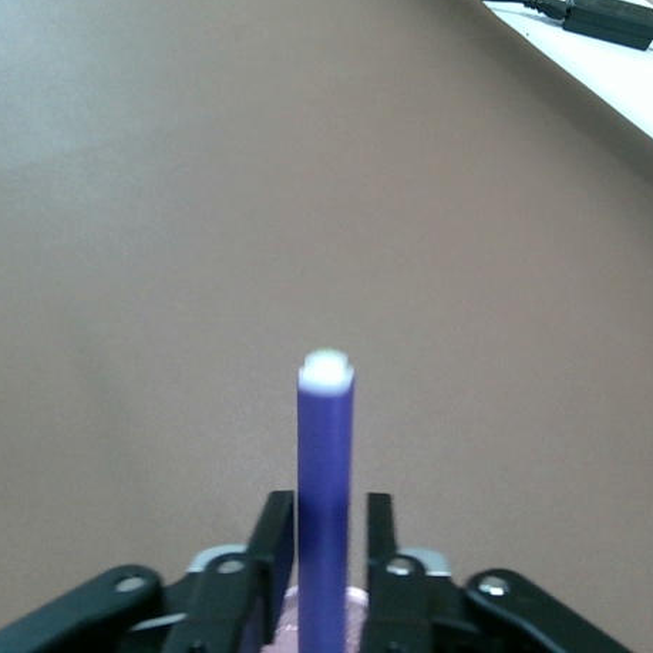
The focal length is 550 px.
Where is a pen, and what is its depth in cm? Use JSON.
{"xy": [326, 498], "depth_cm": 14.7}
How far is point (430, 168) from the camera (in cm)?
45.5
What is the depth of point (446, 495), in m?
0.308
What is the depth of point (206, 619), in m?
0.093
